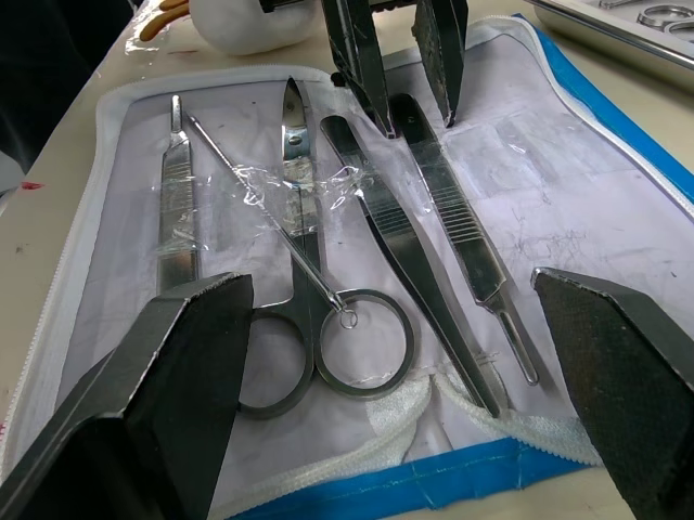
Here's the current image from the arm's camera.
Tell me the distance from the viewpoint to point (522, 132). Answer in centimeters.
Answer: Depth: 15 centimeters.
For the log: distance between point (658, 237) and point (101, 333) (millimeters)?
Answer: About 152 millimeters.
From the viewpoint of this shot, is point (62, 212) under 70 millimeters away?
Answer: No
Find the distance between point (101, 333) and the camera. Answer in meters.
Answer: About 0.11 meters from the camera.
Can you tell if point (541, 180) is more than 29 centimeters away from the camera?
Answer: No
